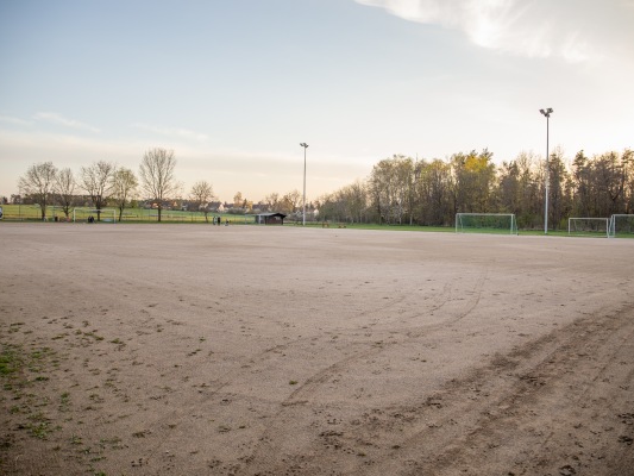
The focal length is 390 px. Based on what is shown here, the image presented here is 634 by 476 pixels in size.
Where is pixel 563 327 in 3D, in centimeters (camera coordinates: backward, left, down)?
(-650, -412, 151)

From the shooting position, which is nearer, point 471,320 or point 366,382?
point 366,382

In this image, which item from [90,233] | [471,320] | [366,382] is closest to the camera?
[366,382]

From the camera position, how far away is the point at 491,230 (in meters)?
55.9

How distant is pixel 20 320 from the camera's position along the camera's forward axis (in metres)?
7.00

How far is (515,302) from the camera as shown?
8.46 metres

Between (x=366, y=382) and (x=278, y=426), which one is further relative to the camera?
(x=366, y=382)

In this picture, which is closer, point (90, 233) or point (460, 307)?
point (460, 307)

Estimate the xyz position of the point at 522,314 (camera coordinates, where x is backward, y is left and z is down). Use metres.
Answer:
(-7.42, -3.93, 1.47)

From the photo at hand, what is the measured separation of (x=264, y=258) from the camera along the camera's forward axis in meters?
17.3

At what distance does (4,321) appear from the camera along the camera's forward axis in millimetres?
6917

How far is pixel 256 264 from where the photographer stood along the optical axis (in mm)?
15096

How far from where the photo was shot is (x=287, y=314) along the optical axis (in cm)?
743

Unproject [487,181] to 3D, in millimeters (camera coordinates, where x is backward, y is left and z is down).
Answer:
(-75892, -33142, -10974)

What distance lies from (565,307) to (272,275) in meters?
7.83

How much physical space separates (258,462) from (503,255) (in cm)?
1954

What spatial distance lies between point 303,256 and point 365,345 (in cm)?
1296

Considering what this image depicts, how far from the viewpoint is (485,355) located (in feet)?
17.2

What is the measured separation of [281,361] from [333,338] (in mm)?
1151

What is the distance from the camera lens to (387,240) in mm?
31035

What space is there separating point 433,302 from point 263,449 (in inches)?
239

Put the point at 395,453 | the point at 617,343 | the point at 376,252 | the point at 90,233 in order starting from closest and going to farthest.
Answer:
the point at 395,453 → the point at 617,343 → the point at 376,252 → the point at 90,233

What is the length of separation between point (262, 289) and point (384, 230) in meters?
50.5
